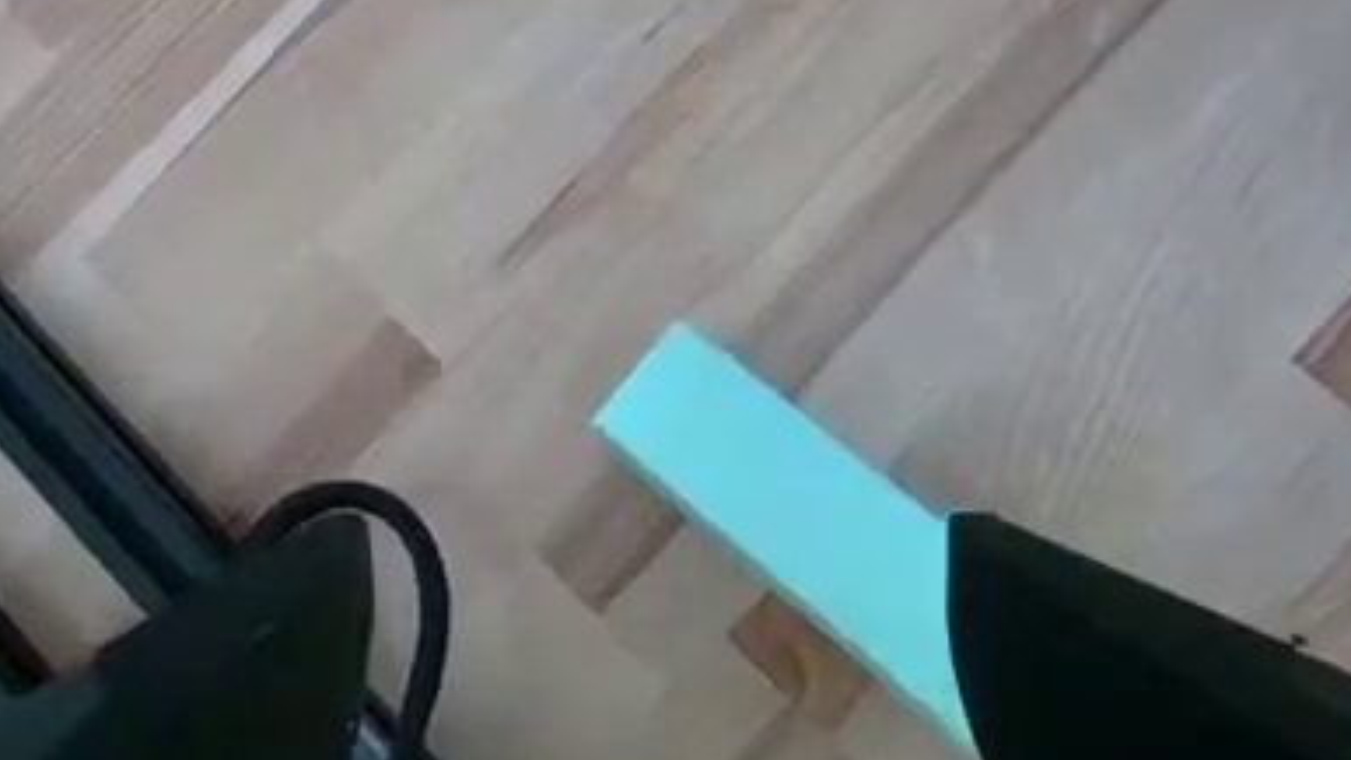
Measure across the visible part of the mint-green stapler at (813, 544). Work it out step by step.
True span ≈ 2.8 cm
Opposite edges: (774, 591), (876, 471)
Span in the image = √((876 - 774)² + (591 - 471)²) = 157 px
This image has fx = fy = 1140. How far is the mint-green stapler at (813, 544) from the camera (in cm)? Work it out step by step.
Distance = focal length · true span / span in the image = 1140 · 2.8 / 157 = 20.3 cm
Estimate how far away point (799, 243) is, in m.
0.253
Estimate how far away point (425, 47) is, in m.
0.271
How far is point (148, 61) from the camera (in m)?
0.282
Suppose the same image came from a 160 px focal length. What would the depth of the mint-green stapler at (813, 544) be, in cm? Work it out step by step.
Distance = focal length · true span / span in the image = 160 · 2.8 / 157 = 2.9 cm
